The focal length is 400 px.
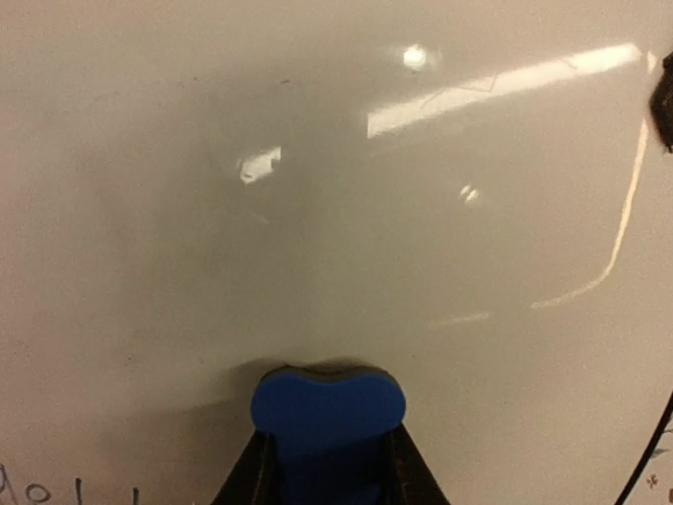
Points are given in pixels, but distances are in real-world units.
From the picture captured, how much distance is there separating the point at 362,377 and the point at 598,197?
7.9 centimetres

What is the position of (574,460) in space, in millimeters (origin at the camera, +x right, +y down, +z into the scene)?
(86, 75, 112)

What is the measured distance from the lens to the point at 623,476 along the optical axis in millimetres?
118

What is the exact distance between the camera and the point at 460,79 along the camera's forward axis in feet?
0.28

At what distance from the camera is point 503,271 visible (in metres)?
0.10

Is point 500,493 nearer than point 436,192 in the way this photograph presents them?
No

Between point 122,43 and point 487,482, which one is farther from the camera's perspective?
point 487,482

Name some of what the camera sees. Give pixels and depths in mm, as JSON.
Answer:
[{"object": "eraser", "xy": [327, 409], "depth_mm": 85}, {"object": "glossy board", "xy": [309, 174], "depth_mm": 88}]

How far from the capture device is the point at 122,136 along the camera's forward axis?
0.08 metres

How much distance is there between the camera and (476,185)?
90 millimetres

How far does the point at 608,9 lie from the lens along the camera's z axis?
8.0 cm

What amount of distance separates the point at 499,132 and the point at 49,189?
0.12 meters

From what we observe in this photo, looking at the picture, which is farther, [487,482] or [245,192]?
[487,482]

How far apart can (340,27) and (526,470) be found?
144 millimetres

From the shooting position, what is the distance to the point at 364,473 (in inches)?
3.30

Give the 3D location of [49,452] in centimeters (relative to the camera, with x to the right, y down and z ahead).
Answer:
(-10.3, 7.3, 10.4)

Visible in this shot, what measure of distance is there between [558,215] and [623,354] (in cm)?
5.7

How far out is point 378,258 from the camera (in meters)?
0.09
